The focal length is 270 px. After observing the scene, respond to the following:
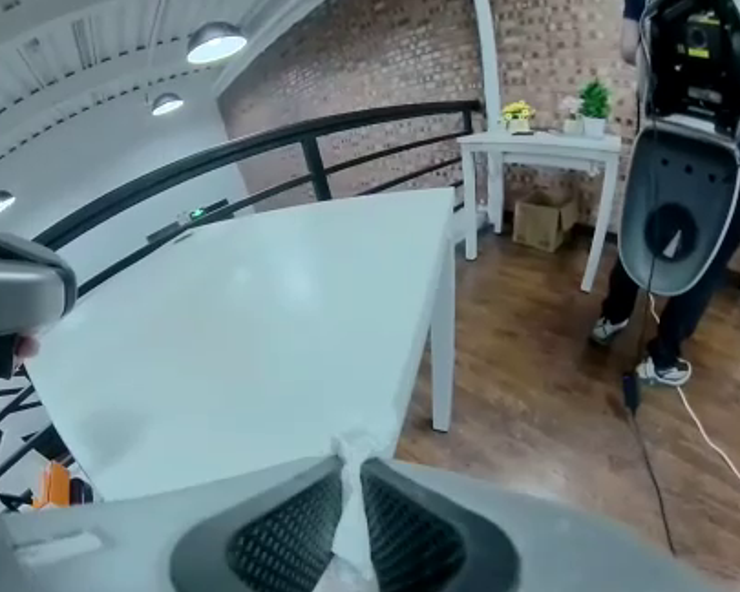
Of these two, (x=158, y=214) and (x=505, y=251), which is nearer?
(x=505, y=251)

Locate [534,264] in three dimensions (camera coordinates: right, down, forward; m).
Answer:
(1.050, -0.218, 1.641)

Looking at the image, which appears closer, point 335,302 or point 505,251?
point 335,302

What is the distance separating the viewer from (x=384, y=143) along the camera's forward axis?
2.772 metres

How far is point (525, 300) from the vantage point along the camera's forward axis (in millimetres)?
1373

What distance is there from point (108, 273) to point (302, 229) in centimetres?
81.0

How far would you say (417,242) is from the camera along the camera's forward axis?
0.330 m

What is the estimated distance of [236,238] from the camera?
0.527 meters

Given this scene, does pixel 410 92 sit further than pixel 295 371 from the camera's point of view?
Yes

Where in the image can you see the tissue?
(348, 490)

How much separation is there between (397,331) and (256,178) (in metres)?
5.886

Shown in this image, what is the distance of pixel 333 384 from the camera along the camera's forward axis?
0.172 metres

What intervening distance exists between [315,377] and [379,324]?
2.59 inches

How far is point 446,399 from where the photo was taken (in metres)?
0.821

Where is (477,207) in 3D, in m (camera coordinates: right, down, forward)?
(0.913, -0.759, 2.248)

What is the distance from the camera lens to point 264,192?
3.572ft

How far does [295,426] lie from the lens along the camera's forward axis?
0.148 meters

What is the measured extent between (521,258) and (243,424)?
75.98 inches
